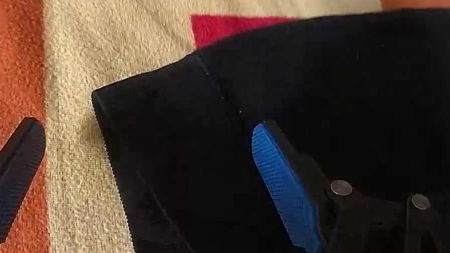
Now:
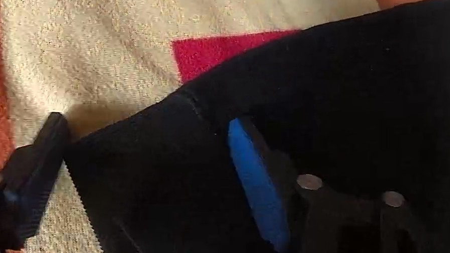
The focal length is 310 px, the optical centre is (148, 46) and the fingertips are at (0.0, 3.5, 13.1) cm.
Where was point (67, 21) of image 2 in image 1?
out of view
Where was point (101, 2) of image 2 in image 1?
out of view
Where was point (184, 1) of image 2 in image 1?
out of view
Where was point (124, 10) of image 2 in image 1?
out of view
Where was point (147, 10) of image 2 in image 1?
out of view
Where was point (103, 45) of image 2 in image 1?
[132, 12]
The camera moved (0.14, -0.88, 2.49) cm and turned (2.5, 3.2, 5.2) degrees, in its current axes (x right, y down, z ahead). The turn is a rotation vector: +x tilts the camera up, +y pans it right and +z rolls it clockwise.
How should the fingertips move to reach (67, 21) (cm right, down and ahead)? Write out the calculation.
Same point in image 1: out of view, so can't triangulate
Depth by eye: about 14.1 cm
Right of the camera = (x - centre x) * depth / focal length = (67 - 148) * 14.1 / 310 = -3.7 cm
Down from the camera = (y - centre y) * depth / focal length = (21 - 46) * 14.1 / 310 = -1.1 cm
Offset = (right, down, depth) - fingertips = (-3.7, -1.1, 14.1) - (0.0, 3.5, 13.1) = (-3.7, -4.6, 1.0) cm
Would closing now pinch that exact spot? no
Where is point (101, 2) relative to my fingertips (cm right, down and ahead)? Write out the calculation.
Same point in image 1: out of view, so can't triangulate
Depth by eye: about 14.9 cm
Right of the camera = (x - centre x) * depth / focal length = (101 - 148) * 14.9 / 310 = -2.3 cm
Down from the camera = (y - centre y) * depth / focal length = (2 - 46) * 14.9 / 310 = -2.1 cm
Offset = (right, down, depth) - fingertips = (-2.3, -2.1, 14.9) - (0.0, 3.5, 13.1) = (-2.3, -5.6, 1.8) cm
Would closing now pinch that exact spot? no
